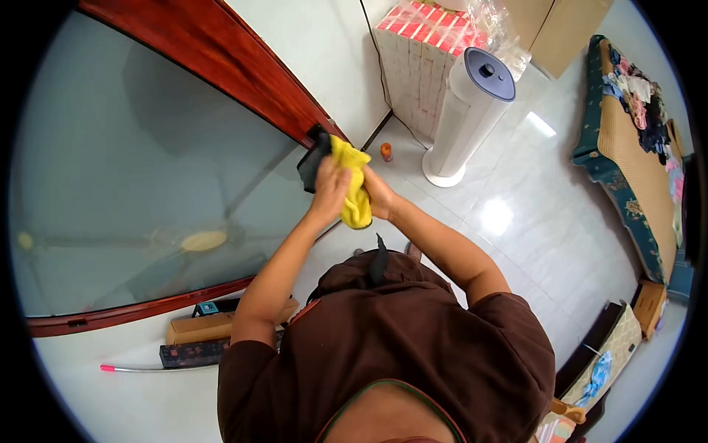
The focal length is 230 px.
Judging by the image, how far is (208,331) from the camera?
83.1cm

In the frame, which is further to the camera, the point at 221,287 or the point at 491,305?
the point at 221,287

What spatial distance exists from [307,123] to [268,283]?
31.6cm

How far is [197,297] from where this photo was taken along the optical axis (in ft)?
2.831

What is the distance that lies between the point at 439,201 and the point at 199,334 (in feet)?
5.125

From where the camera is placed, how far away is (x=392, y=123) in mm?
1391

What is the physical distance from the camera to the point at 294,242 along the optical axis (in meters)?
0.379

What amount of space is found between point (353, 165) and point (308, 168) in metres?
0.148

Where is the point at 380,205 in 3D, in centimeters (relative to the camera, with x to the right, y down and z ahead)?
(4.9, -0.7, 43.8)

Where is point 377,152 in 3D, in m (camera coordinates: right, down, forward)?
(0.150, -0.383, 1.493)

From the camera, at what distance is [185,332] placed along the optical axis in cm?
70.8

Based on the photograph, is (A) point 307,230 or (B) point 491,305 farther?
(A) point 307,230

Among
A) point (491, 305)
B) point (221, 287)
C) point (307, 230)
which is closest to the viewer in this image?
point (491, 305)

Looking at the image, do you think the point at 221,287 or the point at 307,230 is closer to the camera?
the point at 307,230

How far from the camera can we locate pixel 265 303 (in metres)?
0.340

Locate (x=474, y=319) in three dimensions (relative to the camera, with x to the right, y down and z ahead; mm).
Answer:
(141, 130, 217)

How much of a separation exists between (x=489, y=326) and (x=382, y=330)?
132 mm

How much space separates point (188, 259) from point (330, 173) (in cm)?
75.7

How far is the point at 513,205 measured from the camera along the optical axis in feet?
3.954

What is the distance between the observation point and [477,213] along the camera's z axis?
1276 millimetres

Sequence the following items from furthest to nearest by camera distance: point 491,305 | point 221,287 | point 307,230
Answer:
point 221,287 → point 307,230 → point 491,305

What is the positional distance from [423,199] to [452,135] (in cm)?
71.3

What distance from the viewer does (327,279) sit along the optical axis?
444mm
